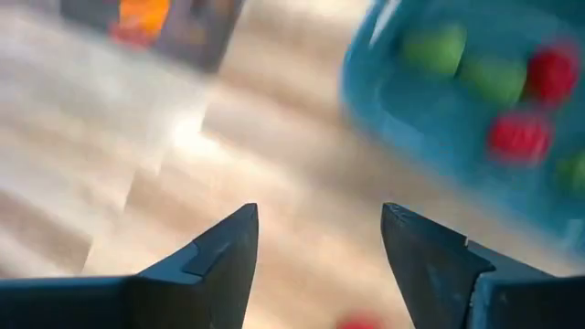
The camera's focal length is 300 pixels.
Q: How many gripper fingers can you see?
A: Two gripper fingers are visible.
Q: closer one? pixel [225, 207] / the teal bin at [475, 110]
A: the teal bin at [475, 110]
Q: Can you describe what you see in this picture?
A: A blurry view past two dark gripper fingers shows a light wood-look surface with a teal container holding red and green objects, a dark item with an orange patch in a top corner, and something red at the bottom edge.
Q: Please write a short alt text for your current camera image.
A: Blurred wrist-camera view of an open gripper above a wood-look surface, beside a teal container of red and green items.
Q: Estimate depth: pixel [543, 19].
A: 19.4 cm
